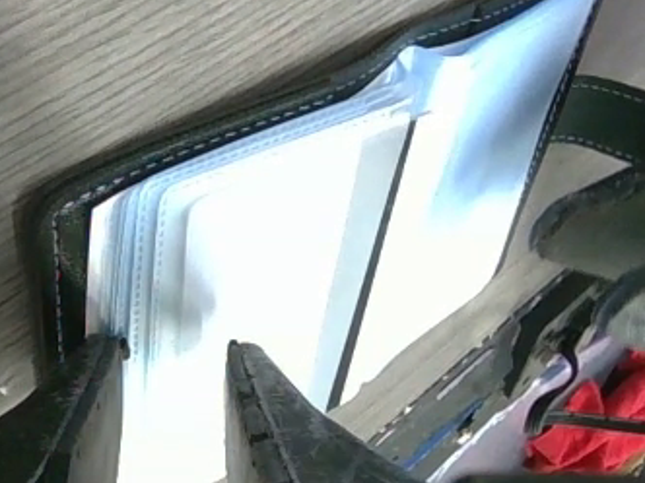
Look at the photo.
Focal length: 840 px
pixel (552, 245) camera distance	0.21 metres.
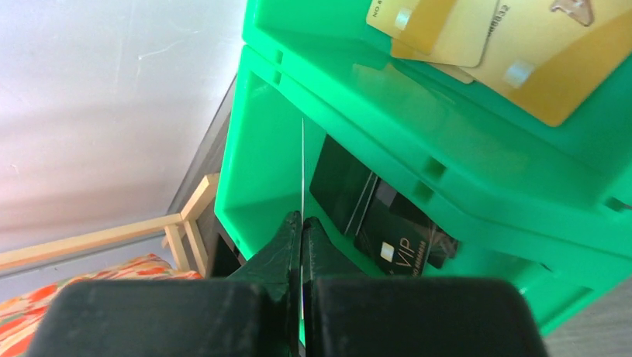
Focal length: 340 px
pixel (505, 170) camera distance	0.10 metres.
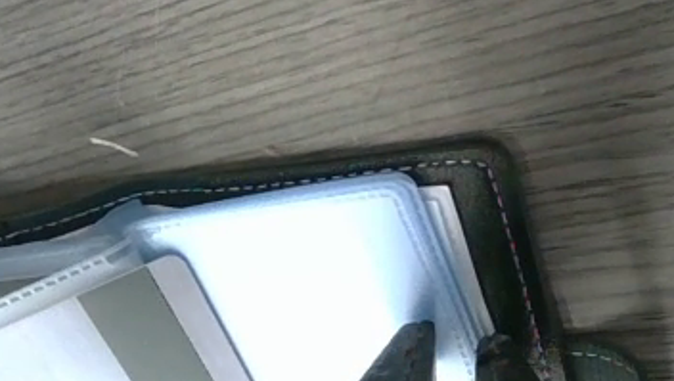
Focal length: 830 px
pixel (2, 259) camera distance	0.18 metres.
